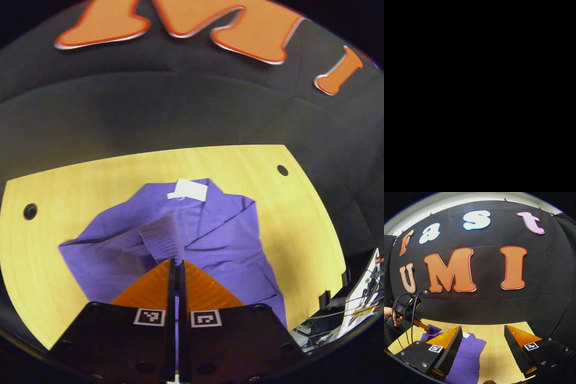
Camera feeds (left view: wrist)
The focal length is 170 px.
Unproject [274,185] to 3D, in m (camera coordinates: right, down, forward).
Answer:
(0.280, -0.026, 0.531)

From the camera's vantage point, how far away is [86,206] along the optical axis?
1.262ft

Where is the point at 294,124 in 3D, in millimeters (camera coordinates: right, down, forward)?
(345, -253, 450)

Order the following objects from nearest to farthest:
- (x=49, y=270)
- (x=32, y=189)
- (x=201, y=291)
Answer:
(x=201, y=291)
(x=49, y=270)
(x=32, y=189)

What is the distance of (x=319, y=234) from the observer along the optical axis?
468 millimetres

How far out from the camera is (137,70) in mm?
222

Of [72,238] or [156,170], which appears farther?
[156,170]

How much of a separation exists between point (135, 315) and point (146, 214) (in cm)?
34.7

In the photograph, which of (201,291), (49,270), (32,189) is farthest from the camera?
(32,189)

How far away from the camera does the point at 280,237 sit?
17.07 inches

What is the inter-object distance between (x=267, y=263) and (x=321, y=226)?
310mm

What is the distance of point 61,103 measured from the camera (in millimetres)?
223

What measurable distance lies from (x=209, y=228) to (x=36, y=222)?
1.567 ft

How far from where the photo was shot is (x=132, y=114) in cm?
33.6

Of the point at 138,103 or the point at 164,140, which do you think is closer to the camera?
the point at 138,103

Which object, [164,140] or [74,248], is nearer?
[74,248]

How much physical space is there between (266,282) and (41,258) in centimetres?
58.2

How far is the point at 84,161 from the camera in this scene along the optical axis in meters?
0.444

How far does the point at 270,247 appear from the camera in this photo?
411 mm

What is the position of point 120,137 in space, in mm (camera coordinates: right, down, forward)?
(-185, -164, 402)

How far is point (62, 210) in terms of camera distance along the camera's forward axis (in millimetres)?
361

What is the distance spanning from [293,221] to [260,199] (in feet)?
0.468

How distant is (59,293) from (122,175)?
41.1 cm
